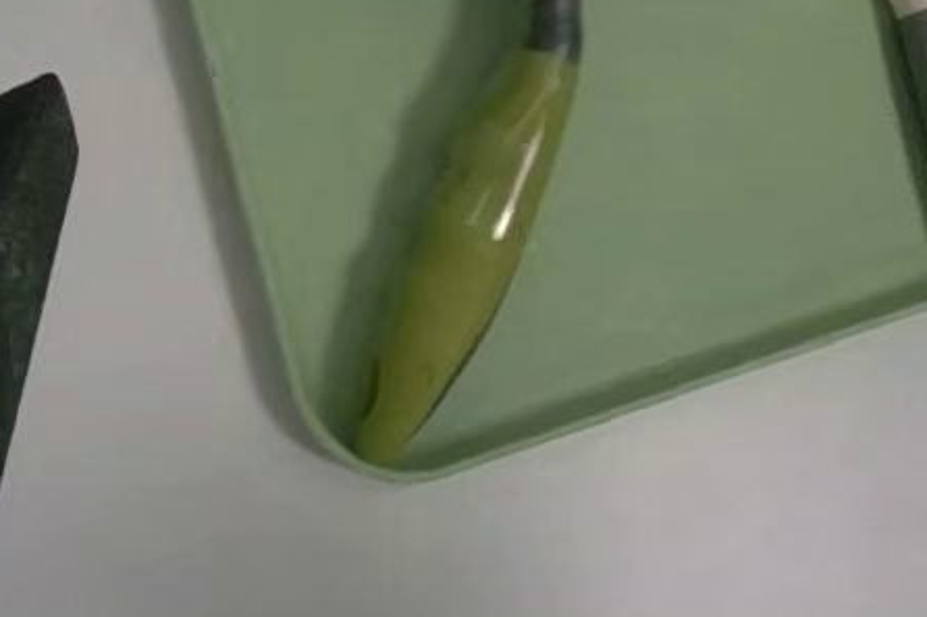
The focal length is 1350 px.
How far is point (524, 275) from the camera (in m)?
0.385
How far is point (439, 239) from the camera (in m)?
0.353
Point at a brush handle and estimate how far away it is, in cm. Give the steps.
Position in the image: (510, 142)
Endpoints: (388, 464), (544, 50)
Apparent size = √((544 − 388)² + (464 − 50)²) = 442 px
Physical size ≈ 11.6 cm
Distance = focal length × physical size / apparent size = 1350 × 11.6 / 442 = 35.4 cm
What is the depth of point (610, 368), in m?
0.390
